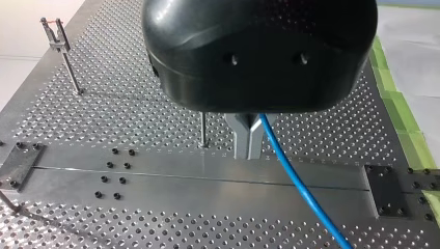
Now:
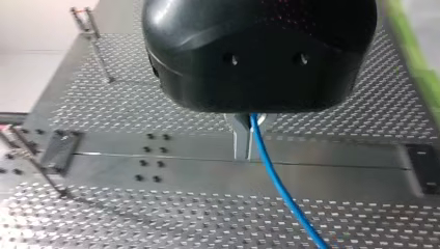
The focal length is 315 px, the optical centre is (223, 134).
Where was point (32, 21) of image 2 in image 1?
[13, 26]
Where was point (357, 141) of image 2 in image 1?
[322, 161]
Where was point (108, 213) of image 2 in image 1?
[63, 231]
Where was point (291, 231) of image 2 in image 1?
out of view
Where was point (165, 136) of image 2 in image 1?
[131, 151]
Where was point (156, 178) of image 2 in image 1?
[117, 196]
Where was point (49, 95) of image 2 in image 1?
[14, 106]
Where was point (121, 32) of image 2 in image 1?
[96, 44]
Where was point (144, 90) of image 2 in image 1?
[115, 103]
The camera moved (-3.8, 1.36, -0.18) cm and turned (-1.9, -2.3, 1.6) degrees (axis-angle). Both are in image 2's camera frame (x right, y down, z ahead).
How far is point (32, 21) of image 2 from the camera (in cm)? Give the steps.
Match in image 1: (13, 26)
Lens distortion: small
With the camera's turn undone = (13, 26) rotated by (1.9, 2.3, -1.6) degrees = (26, 23)
Shift in x = 26 − 32 = -6 px, too small to triangulate
Estimated depth ≈ 170.9 cm
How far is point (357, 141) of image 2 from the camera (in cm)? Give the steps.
Match in image 1: (322, 161)
Lens distortion: small
With the camera's turn undone = (322, 161) rotated by (1.9, 2.3, -1.6) degrees = (336, 148)
Shift in x = 336 − 357 = -21 px
Pixels from centre = 336 − 223 = 113 px
Depth = (focal length × move right − pixels from centre × move ahead) / shift = (315 × (-3.8) − 113 × (-0.18)) / (-21) = (-1197 − (-20.34)) / (-21) = -1176.66 / (-21) = 56.0 cm
